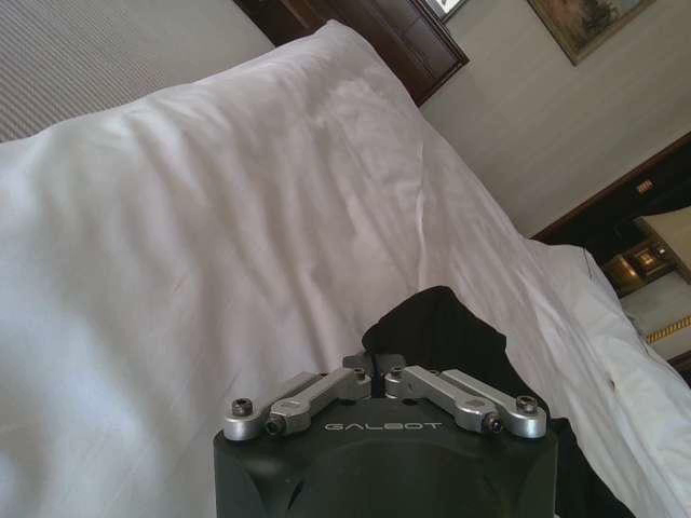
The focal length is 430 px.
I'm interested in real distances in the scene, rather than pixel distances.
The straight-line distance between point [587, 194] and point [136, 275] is 388.5 cm.
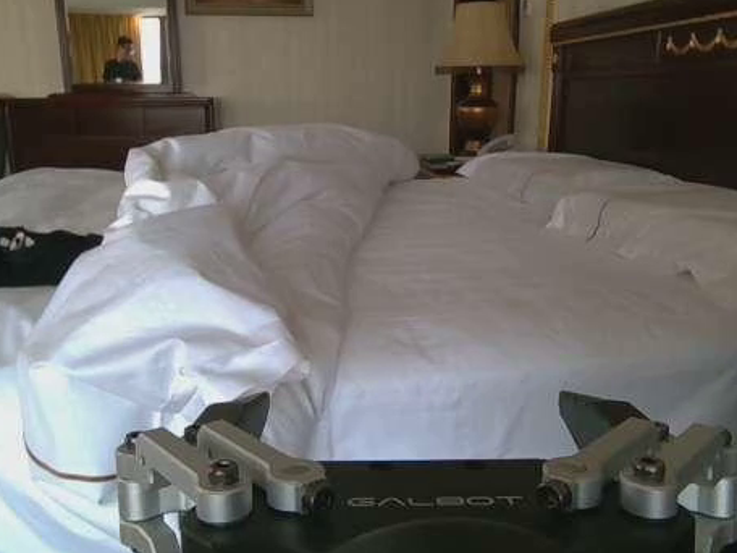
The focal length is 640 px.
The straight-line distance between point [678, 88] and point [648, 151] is 23.1 cm.
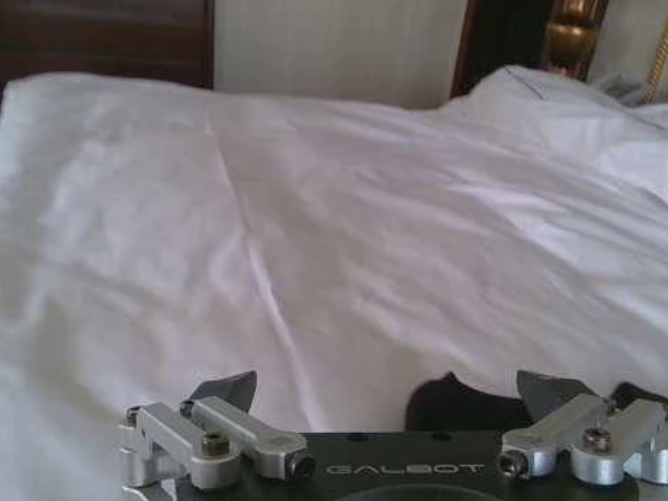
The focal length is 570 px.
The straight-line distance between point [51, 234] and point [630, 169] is 94.1 cm.
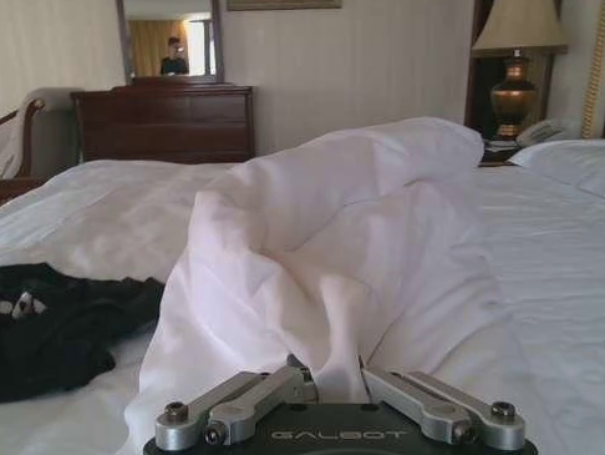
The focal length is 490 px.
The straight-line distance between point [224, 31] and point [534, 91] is 213.9 cm.
